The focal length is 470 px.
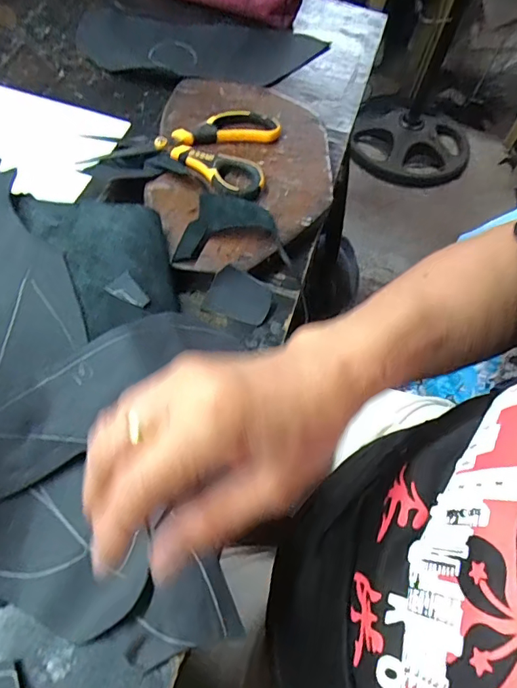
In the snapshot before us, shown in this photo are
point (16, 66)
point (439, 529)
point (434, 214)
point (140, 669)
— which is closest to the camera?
point (439, 529)

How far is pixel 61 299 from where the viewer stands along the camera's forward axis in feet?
1.07

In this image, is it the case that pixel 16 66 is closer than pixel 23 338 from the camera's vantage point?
No

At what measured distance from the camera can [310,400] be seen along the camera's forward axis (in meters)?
0.21

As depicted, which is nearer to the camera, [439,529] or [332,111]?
[439,529]

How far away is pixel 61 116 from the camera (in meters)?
0.51

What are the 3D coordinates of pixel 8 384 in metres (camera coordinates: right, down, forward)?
(-0.157, 0.025, 0.292)

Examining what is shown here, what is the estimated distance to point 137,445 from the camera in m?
0.19

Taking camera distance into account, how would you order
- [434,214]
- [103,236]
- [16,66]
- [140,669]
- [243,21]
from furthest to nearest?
[434,214] → [243,21] → [16,66] → [103,236] → [140,669]

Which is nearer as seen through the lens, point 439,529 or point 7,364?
point 439,529

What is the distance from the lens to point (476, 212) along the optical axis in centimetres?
158.2

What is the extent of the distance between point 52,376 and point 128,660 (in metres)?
0.17

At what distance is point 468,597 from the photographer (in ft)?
0.63

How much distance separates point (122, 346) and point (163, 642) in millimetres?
179

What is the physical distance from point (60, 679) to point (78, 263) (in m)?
0.26

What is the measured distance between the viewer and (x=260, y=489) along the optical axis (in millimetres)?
197

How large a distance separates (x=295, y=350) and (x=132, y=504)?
10.7cm

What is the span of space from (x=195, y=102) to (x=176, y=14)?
24.8cm

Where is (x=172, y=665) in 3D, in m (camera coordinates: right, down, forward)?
(-0.048, 0.180, 0.261)

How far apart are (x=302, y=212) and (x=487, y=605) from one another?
0.34m

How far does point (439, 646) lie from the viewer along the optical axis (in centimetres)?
19.6

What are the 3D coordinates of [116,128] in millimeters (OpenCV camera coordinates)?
(-154, -233, 503)

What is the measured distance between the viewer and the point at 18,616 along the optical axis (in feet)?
0.87
